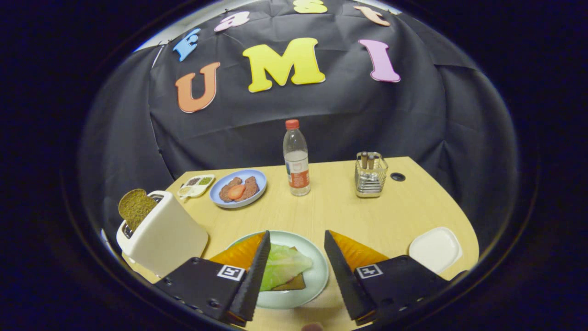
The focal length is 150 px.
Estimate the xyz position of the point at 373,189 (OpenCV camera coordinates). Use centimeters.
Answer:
(20.3, 6.4, 36.2)

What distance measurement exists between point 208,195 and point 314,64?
2.551 feet

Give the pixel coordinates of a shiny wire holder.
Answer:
(370, 176)

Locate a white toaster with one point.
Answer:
(167, 236)

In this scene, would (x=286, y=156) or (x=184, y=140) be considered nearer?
(x=286, y=156)

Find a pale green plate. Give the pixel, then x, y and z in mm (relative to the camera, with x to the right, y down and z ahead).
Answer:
(316, 276), at (31, 207, 180)

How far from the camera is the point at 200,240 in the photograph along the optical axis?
24.1 cm

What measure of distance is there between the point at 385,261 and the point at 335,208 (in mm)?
296

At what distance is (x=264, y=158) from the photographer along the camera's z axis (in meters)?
0.746

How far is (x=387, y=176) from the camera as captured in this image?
0.437 metres

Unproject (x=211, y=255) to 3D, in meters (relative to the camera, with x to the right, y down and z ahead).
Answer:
(-0.202, 0.233, 0.237)

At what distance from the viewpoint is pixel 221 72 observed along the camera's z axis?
526mm

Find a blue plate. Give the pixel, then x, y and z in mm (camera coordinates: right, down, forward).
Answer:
(239, 188), at (-194, 74, 454)

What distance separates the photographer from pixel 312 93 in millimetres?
580

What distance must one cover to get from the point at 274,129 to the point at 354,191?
1.578 ft

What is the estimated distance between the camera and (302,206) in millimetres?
381

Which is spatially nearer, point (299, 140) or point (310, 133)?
point (299, 140)

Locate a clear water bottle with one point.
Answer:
[296, 160]

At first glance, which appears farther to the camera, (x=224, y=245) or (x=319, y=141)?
(x=319, y=141)

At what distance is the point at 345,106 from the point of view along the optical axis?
1.944 feet

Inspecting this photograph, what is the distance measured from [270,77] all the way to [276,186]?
0.566 m

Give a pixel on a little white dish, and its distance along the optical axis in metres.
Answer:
(196,185), 0.515 metres

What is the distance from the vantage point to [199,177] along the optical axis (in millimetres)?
577
